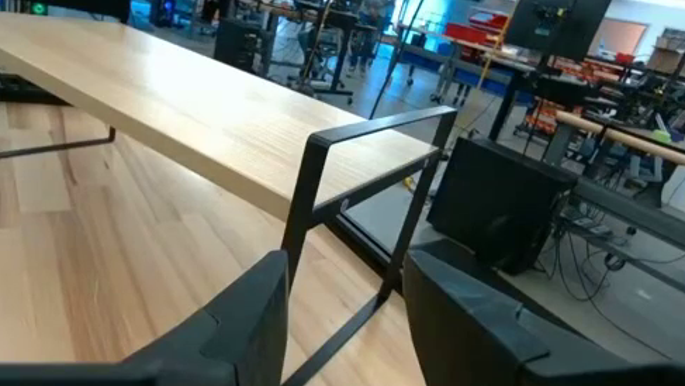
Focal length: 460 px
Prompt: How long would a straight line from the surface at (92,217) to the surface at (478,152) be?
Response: Estimated: 228.9 cm.

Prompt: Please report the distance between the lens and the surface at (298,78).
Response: I'd say 448.3 cm.

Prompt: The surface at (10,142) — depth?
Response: Roughly 49.1 cm.

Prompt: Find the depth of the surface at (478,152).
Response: About 247.6 cm.

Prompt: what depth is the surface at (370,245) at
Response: Roughly 48.5 cm.

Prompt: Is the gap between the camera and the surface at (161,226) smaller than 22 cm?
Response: no

